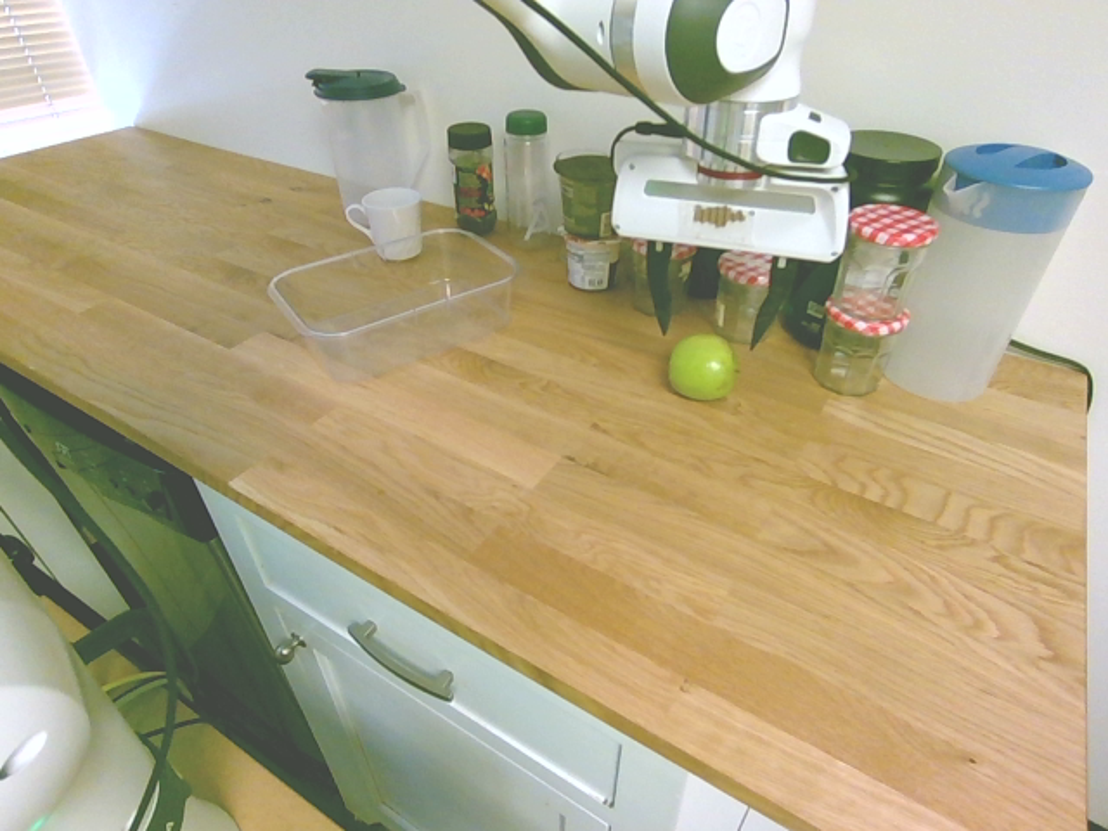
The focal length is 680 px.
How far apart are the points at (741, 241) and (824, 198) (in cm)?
7.2
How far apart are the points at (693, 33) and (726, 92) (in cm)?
5.2
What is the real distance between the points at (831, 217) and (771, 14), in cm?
16.9
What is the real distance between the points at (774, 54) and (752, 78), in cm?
2.1
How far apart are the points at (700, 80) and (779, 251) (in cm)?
19.1
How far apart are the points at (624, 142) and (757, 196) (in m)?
0.122
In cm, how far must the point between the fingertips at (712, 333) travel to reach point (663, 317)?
4.9
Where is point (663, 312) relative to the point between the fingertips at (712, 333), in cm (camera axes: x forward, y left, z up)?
-0.6, 4.8, 1.9
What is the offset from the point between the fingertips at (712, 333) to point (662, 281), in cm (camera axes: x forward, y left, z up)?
-2.3, 5.2, 4.5
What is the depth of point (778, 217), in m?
0.554
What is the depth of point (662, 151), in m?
0.562
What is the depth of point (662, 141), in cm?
56.9
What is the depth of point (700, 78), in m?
0.423
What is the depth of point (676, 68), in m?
0.418
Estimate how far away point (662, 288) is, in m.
0.635
